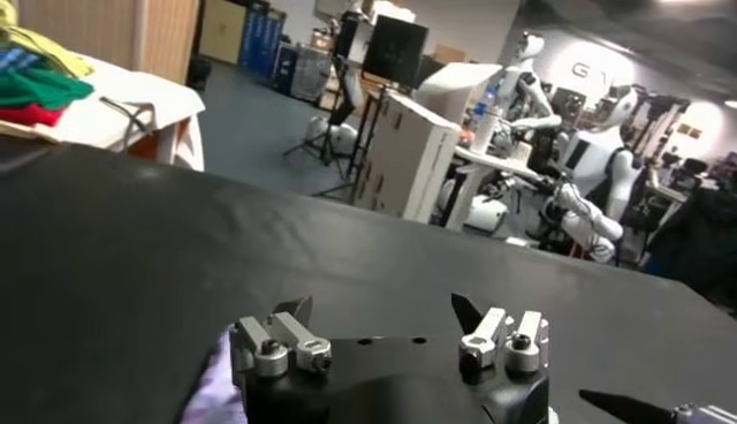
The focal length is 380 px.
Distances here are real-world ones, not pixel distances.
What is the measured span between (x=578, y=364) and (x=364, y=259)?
273 millimetres

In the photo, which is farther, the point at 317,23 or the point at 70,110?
the point at 317,23

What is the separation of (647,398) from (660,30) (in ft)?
22.313

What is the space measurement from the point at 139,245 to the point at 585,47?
6812 mm

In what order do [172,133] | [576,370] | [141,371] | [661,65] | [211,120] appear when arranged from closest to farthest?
[141,371] < [576,370] < [172,133] < [211,120] < [661,65]

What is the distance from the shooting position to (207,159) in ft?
8.846

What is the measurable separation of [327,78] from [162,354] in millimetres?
5968

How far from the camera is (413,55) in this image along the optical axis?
2.070 m

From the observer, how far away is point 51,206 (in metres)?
0.386

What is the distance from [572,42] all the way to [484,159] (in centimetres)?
552.7

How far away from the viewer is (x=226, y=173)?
2589 mm

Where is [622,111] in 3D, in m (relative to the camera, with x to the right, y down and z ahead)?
(1.263, -0.509, 1.869)

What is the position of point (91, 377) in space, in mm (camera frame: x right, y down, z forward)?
(-178, 105, 241)

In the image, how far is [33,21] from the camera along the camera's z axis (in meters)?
1.655

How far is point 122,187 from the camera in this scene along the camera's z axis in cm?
46.0

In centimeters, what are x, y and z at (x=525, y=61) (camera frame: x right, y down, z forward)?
(116.7, -112.9, 280.1)

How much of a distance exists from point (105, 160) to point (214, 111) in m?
3.689

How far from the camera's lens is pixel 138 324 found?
290 millimetres

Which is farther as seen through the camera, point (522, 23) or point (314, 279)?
point (522, 23)

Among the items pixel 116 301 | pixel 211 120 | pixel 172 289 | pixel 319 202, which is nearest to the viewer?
pixel 116 301

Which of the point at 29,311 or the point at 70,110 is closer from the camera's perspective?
the point at 29,311

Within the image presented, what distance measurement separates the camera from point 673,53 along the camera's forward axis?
5.320m

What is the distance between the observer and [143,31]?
170.3 centimetres
